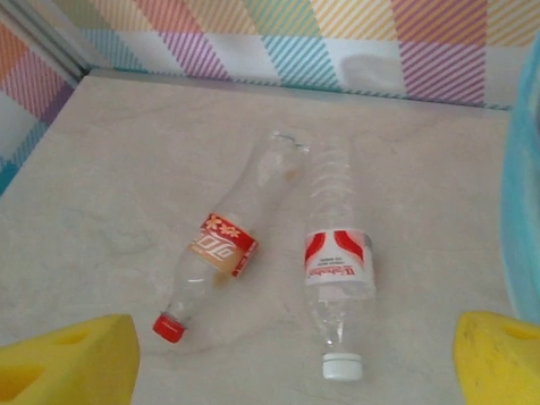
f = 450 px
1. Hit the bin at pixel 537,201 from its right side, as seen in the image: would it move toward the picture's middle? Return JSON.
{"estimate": "yes"}
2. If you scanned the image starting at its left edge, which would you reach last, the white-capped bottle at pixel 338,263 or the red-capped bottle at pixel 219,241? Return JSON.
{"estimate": "the white-capped bottle"}
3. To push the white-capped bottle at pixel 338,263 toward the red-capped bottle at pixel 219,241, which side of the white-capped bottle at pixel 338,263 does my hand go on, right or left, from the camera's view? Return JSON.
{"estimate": "right"}
